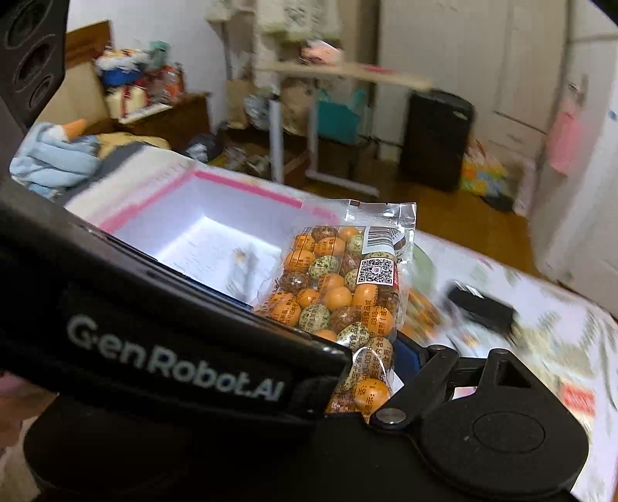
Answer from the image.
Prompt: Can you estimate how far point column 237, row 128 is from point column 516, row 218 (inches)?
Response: around 71.1 inches

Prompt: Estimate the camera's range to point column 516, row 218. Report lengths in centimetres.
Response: around 129.0 centimetres

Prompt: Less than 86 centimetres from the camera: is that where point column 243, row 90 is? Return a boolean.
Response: false

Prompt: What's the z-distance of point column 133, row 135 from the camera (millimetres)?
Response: around 934 millimetres

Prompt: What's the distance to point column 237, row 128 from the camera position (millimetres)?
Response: around 1692 millimetres

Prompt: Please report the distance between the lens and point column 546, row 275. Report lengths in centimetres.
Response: around 98.5 centimetres

